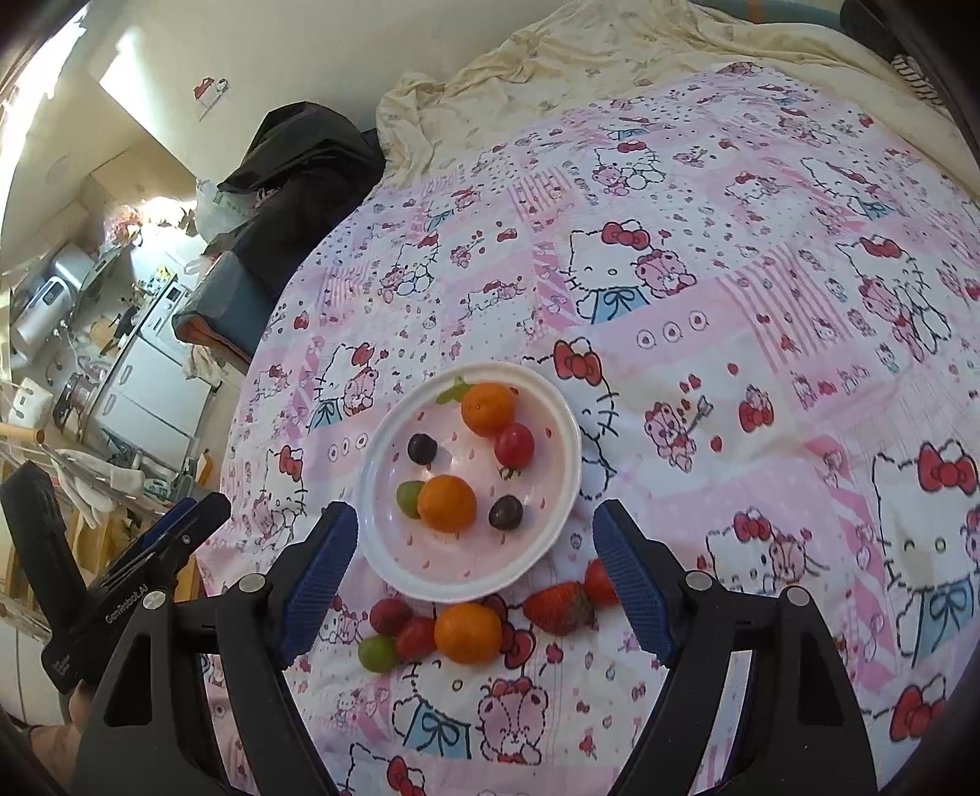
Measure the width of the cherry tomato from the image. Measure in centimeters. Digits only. 3.3
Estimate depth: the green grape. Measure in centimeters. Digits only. 22.9
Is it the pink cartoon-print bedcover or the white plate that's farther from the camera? white plate
